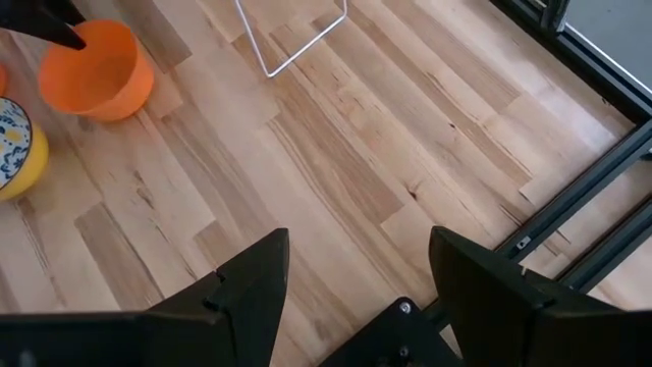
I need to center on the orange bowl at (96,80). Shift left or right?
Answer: left
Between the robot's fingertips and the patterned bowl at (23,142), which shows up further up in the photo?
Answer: the patterned bowl at (23,142)
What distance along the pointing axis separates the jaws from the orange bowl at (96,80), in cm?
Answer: 31.8 cm
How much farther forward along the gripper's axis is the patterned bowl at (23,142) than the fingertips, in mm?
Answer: 250 mm
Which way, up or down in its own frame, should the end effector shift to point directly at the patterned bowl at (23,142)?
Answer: down
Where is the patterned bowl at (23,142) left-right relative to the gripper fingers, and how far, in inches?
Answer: 13.6 in to the left
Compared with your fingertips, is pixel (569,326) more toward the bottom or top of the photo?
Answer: bottom
